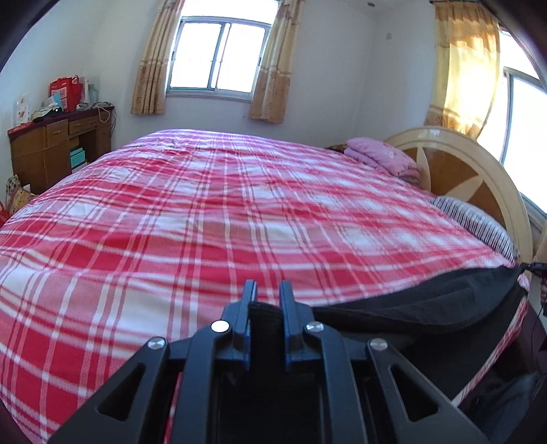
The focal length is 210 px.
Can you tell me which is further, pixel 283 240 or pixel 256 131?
pixel 256 131

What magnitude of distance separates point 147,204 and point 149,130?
2149mm

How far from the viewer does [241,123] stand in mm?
2035

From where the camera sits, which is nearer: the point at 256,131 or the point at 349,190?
the point at 349,190

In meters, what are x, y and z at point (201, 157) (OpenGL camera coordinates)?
(-0.209, 0.241, -0.613)

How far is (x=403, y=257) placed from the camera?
34.3 centimetres

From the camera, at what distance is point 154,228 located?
0.254m

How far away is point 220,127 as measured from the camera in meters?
2.007

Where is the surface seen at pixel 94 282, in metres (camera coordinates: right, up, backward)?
(-0.164, -0.047, -0.144)

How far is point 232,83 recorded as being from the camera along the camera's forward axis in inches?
72.01

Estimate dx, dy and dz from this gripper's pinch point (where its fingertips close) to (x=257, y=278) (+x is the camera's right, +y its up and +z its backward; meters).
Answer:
(-0.011, -0.016, -0.099)

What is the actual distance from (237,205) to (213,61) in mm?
2255

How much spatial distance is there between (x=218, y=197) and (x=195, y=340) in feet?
1.130

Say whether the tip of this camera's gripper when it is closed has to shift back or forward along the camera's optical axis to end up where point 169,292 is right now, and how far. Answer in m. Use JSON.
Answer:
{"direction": "forward", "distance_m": 0.045}

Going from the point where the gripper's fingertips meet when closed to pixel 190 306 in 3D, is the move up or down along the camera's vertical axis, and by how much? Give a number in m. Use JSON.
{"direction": "down", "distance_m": 0.032}

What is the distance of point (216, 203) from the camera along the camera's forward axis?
36.6 centimetres

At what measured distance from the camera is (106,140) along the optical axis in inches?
61.85

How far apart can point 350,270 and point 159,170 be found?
17.88 inches

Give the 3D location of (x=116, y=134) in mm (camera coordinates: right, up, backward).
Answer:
(-1707, 1112, -1711)

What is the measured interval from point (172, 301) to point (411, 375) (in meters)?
0.183

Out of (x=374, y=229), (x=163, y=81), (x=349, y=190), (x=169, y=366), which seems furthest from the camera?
(x=163, y=81)

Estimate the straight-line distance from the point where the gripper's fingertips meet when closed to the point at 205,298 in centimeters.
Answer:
8.5

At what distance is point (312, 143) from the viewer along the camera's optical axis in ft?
7.486

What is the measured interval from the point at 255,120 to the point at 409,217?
77.62 inches

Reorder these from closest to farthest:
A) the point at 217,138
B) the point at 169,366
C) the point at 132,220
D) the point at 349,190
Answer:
1. the point at 169,366
2. the point at 132,220
3. the point at 349,190
4. the point at 217,138

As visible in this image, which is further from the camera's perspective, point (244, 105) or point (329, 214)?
point (244, 105)

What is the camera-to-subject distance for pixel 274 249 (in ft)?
0.940
